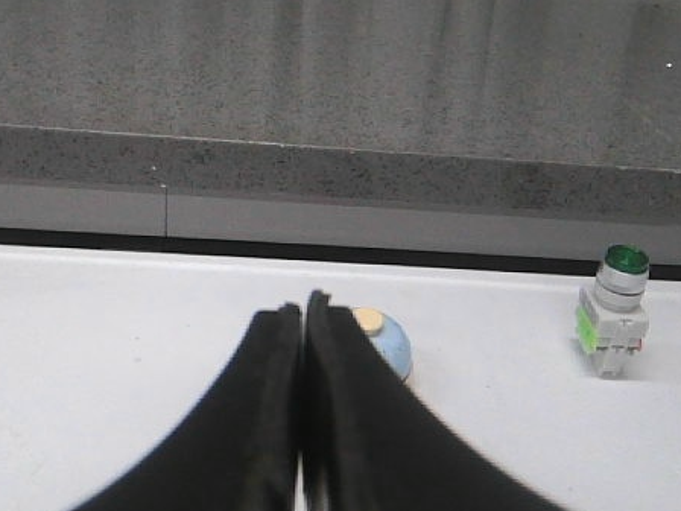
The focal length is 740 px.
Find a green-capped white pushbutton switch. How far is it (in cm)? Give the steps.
Position in the image: (614, 306)
Edges: (576, 311), (645, 311)
Size in pixels = 645 - 576 = 69 px
True size: about 4.0 cm
Depth = focal length * true size / size in pixels = 740 * 4.0 / 69 = 42.9 cm
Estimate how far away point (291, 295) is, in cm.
52.4
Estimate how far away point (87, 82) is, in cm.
59.0
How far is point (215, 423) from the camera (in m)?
0.08
